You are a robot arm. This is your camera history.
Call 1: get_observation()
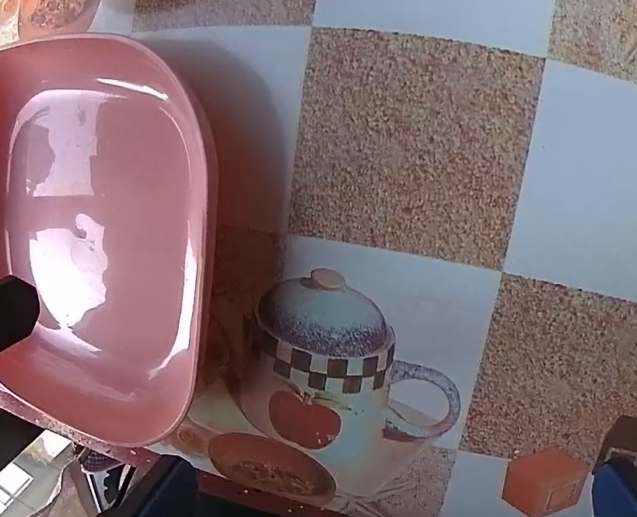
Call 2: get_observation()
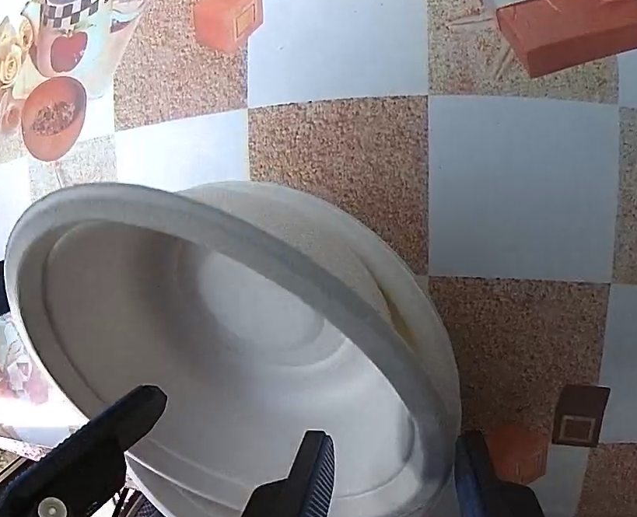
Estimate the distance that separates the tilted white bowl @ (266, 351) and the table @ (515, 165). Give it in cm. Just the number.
10.0

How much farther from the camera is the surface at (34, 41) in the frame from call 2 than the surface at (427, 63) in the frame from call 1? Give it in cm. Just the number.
6.3

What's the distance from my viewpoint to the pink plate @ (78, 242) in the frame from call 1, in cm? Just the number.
19.3

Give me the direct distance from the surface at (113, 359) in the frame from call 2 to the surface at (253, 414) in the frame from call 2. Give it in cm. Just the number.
5.0

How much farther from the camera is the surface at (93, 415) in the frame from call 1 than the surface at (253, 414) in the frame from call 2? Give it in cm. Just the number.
3.4

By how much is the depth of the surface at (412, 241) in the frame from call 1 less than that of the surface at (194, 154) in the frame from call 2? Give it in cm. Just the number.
2.4

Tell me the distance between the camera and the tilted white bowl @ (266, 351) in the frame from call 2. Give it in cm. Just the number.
15.3

